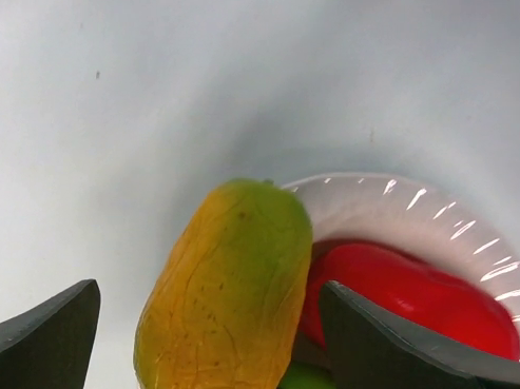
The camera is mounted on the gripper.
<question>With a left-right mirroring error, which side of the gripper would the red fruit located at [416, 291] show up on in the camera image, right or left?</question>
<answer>left</answer>
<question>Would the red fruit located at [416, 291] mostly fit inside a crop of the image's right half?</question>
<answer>yes</answer>
